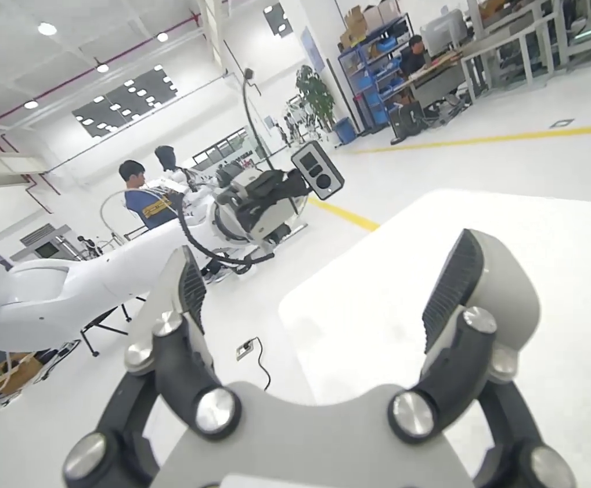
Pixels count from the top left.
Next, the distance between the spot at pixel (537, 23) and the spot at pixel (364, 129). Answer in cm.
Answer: Looks like 278.1 cm.
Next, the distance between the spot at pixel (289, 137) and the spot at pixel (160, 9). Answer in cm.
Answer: Looks like 384.9 cm.
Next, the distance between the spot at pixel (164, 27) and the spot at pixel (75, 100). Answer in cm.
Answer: Looks like 269.0 cm.
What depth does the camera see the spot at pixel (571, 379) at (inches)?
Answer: The camera is 10.5 in from the spot at pixel (571, 379).
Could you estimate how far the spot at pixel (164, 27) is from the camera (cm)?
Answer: Looks like 624.7 cm.
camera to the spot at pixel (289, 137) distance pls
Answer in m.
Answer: It's about 6.610 m away.
